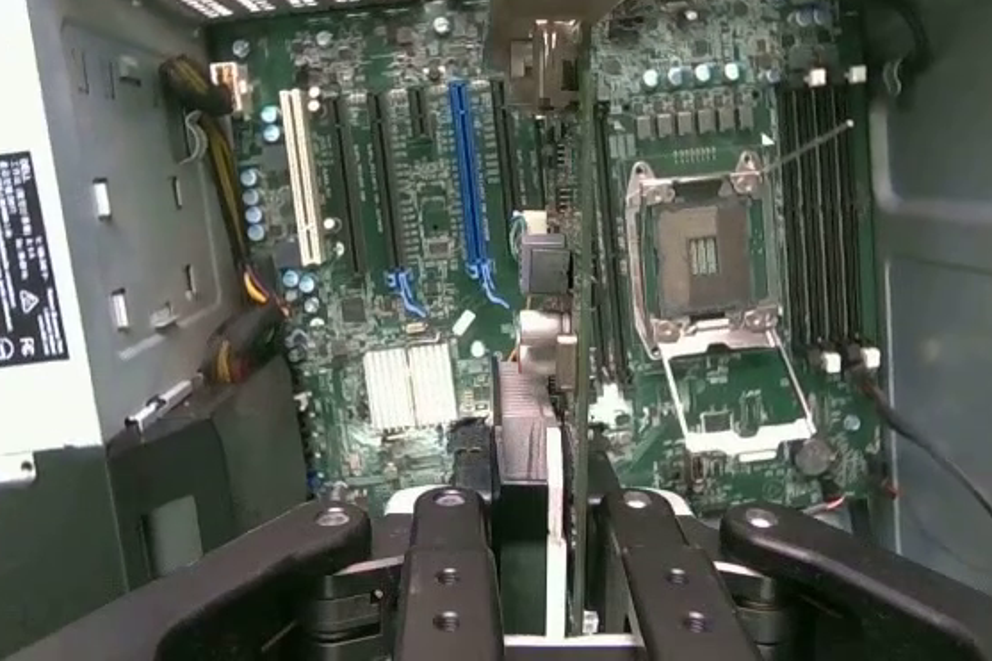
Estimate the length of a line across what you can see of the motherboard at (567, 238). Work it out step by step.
Actual span: about 30.9 cm
Edges: (276, 272), (869, 204)
Apparent span = sqrt((869 - 276)^2 + (272 - 204)^2) = 597 px
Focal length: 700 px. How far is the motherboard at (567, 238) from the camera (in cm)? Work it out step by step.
Depth = focal length * actual span / apparent span = 700 * 30.9 / 597 = 36.2 cm
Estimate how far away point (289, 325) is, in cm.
36.3
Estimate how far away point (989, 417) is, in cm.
29.7
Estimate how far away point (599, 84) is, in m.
0.35
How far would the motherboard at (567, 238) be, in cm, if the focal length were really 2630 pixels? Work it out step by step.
Depth = focal length * actual span / apparent span = 2630 * 30.9 / 597 = 136.1 cm
